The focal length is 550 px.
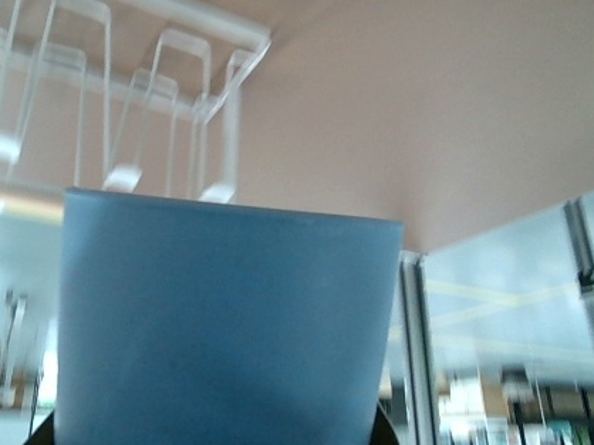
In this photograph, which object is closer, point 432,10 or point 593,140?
point 432,10

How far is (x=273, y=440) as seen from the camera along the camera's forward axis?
115 millimetres

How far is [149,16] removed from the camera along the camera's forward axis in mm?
441

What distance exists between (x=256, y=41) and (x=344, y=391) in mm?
406

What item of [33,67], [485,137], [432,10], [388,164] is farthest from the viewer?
[388,164]

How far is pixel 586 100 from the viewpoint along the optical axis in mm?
586

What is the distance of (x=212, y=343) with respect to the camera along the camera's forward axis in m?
0.108

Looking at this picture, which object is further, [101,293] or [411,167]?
[411,167]

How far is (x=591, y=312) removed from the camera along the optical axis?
1.085m

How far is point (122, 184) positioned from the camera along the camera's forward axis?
1.265 ft

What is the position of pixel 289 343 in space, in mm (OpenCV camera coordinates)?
(-2, 24, 112)

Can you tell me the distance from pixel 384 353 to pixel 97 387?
6.3 cm

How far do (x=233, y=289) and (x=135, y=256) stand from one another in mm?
20

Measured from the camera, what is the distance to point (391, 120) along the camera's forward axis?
60.9 cm

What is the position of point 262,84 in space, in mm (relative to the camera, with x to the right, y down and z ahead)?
(-35, -136, 537)

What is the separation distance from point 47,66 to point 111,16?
0.320ft

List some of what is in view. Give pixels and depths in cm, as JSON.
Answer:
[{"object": "light-blue cup", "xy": [223, 356], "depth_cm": 10.9}]

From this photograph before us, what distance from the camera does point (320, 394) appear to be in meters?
0.117
